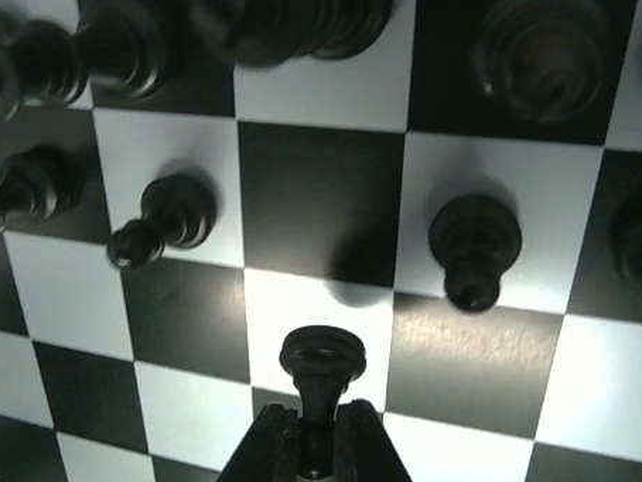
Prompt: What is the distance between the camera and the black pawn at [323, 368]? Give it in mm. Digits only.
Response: 98

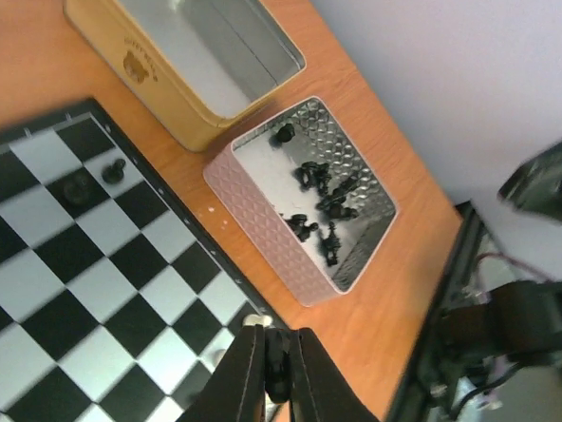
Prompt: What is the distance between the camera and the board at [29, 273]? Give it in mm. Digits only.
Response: 218

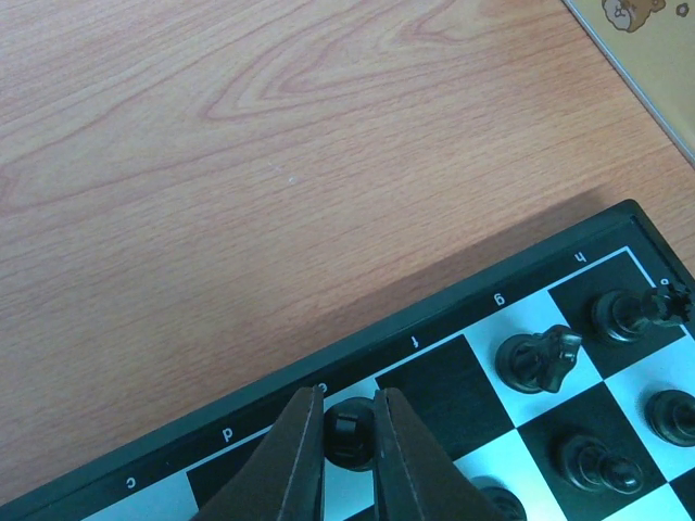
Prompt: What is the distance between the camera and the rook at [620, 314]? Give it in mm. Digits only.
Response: 128

